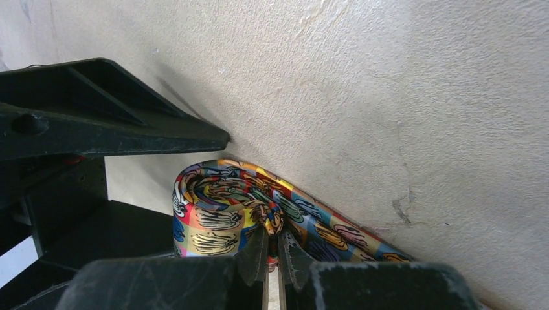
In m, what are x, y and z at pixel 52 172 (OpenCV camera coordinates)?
(-0.120, 0.007, 0.147)

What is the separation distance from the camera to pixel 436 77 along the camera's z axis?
8.6 cm

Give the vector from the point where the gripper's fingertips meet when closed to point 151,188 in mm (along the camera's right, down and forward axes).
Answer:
(-106, -11, 91)

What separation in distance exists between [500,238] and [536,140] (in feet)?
0.12

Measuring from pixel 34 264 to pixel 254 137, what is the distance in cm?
13.0

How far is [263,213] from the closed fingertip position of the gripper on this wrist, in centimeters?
1.7

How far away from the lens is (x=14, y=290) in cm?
13.0

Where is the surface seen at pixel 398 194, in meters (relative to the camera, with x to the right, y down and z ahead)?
(0.046, 0.014, 0.109)

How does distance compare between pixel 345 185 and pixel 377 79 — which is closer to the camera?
pixel 377 79

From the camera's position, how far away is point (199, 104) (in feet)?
0.52

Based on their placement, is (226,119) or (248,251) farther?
(226,119)

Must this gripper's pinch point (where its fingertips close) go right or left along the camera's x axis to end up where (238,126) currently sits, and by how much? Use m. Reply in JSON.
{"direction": "left", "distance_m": 0.019}

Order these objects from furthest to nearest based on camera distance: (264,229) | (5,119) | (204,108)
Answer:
(204,108) → (264,229) → (5,119)

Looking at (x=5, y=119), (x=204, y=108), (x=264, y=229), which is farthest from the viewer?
(x=204, y=108)

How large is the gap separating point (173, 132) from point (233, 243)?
6.0cm

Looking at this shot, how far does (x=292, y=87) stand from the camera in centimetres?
11.8

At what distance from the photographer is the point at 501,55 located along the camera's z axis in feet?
0.25

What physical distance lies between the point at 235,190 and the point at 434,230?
0.09 m

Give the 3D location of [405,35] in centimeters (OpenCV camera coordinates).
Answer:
(3.9, -3.8, 8.7)

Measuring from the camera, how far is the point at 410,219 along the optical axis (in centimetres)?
11.0

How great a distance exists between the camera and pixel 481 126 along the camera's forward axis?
8.4cm

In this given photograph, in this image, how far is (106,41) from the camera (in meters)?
0.19

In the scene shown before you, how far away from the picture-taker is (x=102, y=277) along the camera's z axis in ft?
0.11

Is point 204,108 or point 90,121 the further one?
point 204,108

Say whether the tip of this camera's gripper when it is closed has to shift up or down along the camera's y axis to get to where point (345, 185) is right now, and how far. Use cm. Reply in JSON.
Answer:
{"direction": "up", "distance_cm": 2.5}

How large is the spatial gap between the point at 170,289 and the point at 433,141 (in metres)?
0.09

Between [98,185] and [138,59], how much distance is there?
3.36 inches
